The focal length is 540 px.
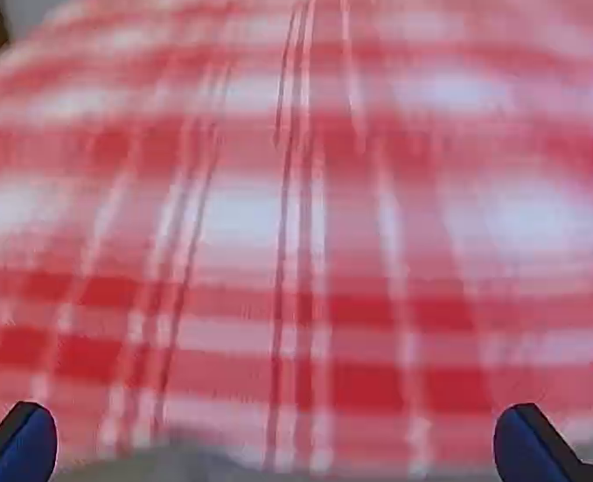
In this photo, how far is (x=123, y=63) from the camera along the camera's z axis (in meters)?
0.495

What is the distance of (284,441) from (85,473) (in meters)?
0.076

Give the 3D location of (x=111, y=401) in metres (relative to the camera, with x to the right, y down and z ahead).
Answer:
(-0.076, 0.066, 0.209)

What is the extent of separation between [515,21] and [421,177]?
0.355 m

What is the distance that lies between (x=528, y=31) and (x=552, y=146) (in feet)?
0.829

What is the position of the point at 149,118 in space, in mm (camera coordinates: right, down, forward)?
(-110, -93, 394)

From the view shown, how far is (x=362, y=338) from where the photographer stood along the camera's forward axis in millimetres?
228

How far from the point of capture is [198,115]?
0.392 metres

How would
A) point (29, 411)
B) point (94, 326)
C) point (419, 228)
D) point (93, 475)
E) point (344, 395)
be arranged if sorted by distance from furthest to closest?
point (419, 228) → point (94, 326) → point (344, 395) → point (93, 475) → point (29, 411)

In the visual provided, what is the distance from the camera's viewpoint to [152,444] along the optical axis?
0.191 metres

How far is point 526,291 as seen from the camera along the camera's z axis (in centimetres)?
24.0

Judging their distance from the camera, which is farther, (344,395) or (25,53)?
(25,53)

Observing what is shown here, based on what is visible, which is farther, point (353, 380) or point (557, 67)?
point (557, 67)

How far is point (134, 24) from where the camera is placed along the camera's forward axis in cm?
60.0

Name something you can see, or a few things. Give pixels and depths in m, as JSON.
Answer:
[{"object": "bed", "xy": [312, 191], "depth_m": 0.308}]

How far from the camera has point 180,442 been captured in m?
0.192

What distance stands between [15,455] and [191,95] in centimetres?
36.9

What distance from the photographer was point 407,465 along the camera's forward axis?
18.2 cm
